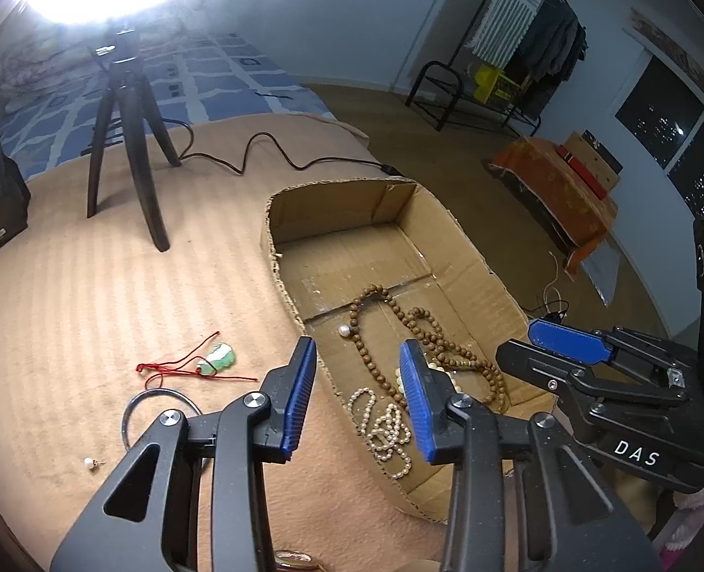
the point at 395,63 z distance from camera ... 1455 mm.
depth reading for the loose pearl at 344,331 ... 228 mm.
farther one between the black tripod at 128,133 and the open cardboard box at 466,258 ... The open cardboard box.
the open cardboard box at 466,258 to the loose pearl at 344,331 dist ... 135 mm.
